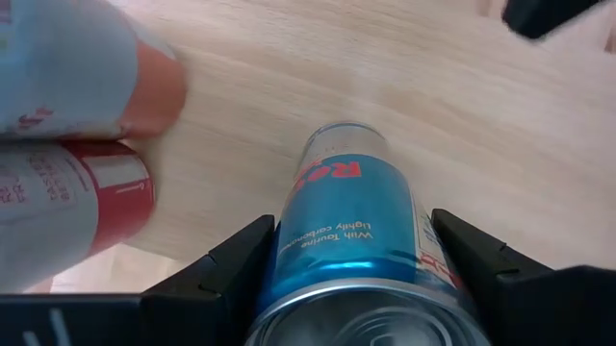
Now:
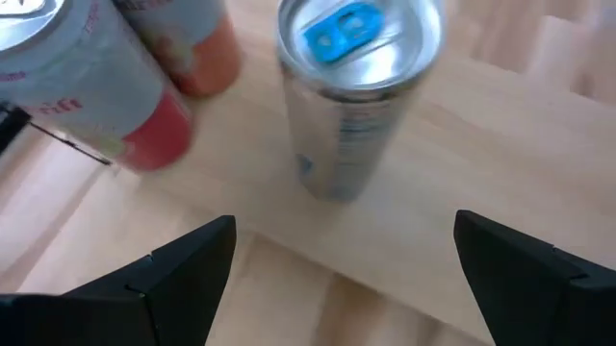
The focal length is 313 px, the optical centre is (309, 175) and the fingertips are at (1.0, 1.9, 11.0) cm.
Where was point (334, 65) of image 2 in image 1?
out of view
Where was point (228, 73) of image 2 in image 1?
[175, 102]
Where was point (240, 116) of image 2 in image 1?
[205, 151]
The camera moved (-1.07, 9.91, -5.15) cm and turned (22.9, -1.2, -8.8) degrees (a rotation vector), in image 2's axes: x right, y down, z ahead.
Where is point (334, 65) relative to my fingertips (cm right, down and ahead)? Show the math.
In image 1: out of view, so can't triangulate
Depth by eye ≈ 9.9 cm
Right of the camera = (x − centre x) × depth ÷ focal length = (334 − 309) × 9.9 ÷ 313 = 0.8 cm
Down from the camera = (y − centre y) × depth ÷ focal length = (65 − 175) × 9.9 ÷ 313 = -3.5 cm
From the fingertips = (right, down, depth) − fingertips = (0.8, -3.5, 9.9) − (1.0, 1.9, 11.0) = (-0.2, -5.4, -1.1) cm
Is that point where the fingertips would close? no
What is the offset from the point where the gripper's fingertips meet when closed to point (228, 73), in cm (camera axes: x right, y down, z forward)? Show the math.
In image 1: (175, 102)
Lens distortion: small
With the camera's turn undone = (175, 102) rotated by (-22.9, 1.2, 8.8) degrees = (189, 210)
Parallax in y = 210 − 73 = 137 px
Pixels from centre = 210 − 175 = 35 px
Depth = (focal length × move down − pixels from centre × move ahead) ÷ parallax = (313 × 9.91 − 35 × (-5.15)) ÷ 137 = (3101.83 − (-180.25)) ÷ 137 = 3282.08 ÷ 137 = 24.0 cm
Right of the camera = (x − centre x) × depth ÷ focal length = (228 − 309) × 24.0 ÷ 313 = -6.2 cm
Down from the camera = (y − centre y) × depth ÷ focal length = (73 − 175) × 24.0 ÷ 313 = -7.8 cm
From the fingertips = (right, down, depth) − fingertips = (-6.2, -7.8, 24.0) − (1.0, 1.9, 11.0) = (-7.2, -9.7, 13.0) cm
Is that point where the fingertips would close? no
